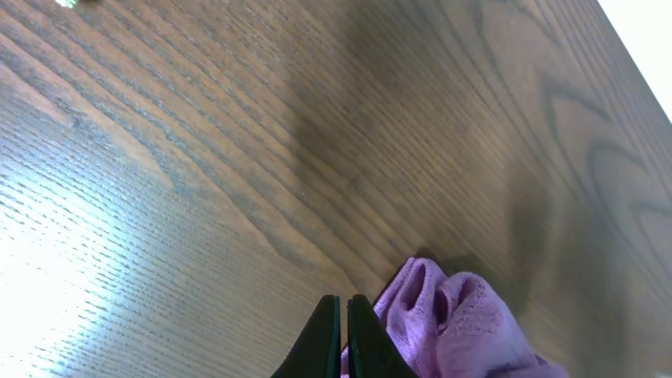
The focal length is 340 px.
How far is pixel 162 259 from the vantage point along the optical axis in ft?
0.67

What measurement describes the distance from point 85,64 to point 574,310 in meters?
0.47

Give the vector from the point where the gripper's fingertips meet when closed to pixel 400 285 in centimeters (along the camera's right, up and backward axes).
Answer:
(4.9, -4.0, -17.1)

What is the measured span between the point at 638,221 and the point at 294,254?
40.3cm

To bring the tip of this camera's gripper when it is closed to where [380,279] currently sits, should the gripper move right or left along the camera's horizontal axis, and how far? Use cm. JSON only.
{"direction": "right", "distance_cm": 3.3}

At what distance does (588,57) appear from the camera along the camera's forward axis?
0.32 m

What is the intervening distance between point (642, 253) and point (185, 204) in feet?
1.62

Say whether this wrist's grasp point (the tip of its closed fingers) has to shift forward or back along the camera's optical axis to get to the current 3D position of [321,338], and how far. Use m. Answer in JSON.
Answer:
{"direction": "back", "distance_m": 0.028}

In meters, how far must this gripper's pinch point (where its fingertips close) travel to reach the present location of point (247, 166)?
0.14

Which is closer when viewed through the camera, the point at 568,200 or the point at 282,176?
the point at 282,176

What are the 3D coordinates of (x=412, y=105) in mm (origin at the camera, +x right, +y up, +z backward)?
(55, 64, -256)

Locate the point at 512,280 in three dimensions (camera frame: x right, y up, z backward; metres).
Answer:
(0.165, -0.086, -0.321)

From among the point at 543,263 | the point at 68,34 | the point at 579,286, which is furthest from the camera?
the point at 579,286

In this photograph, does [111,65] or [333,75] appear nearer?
[111,65]

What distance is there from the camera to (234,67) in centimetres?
20.7

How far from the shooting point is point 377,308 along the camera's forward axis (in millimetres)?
264

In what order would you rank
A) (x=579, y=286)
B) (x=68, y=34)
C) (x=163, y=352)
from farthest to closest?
(x=579, y=286)
(x=163, y=352)
(x=68, y=34)

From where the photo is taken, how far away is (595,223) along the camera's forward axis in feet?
1.17

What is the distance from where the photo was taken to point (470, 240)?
29.5 cm

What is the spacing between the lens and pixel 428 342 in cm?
25.8

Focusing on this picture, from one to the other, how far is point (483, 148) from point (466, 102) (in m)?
0.04

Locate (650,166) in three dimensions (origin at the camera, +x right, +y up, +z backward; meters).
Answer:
(0.352, 0.027, -0.381)

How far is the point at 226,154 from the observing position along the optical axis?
211 mm

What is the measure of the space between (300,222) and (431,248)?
0.11m

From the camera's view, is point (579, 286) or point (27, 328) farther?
point (579, 286)

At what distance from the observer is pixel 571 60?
314 millimetres

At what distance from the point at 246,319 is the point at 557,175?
0.31m
